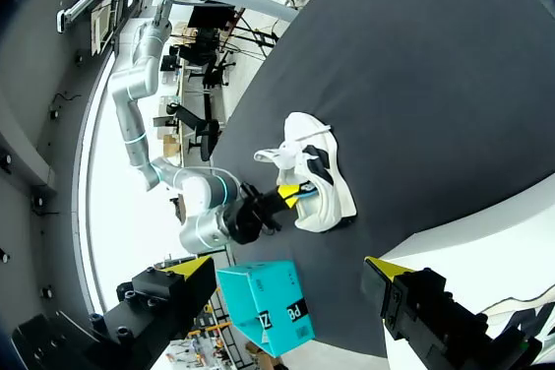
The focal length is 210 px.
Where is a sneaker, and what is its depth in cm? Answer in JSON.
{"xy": [305, 157], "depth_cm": 41.8}
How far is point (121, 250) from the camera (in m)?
2.280
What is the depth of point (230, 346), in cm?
262.4
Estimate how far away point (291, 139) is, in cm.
46.2
